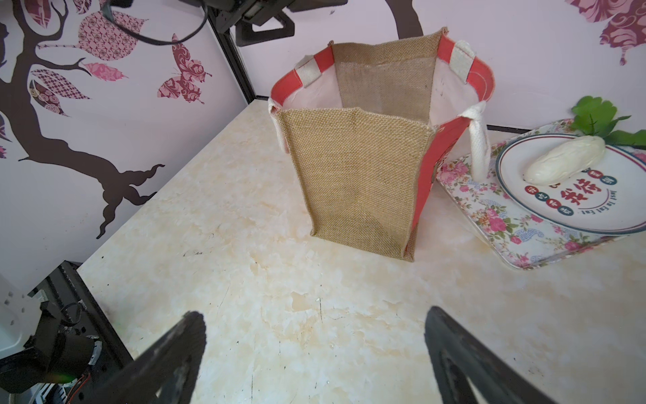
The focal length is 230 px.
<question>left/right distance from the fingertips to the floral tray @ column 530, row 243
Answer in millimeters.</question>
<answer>330 right</answer>
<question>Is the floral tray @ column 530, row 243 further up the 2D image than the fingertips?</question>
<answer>yep</answer>
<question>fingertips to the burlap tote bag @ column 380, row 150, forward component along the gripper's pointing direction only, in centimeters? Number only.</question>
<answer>18.9</answer>
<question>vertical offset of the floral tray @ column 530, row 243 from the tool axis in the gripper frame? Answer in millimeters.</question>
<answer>130 down</answer>
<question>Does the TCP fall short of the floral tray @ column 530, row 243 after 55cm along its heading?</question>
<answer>nope</answer>
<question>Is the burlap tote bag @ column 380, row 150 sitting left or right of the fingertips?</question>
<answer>right</answer>
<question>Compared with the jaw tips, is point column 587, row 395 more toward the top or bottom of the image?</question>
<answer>bottom</answer>
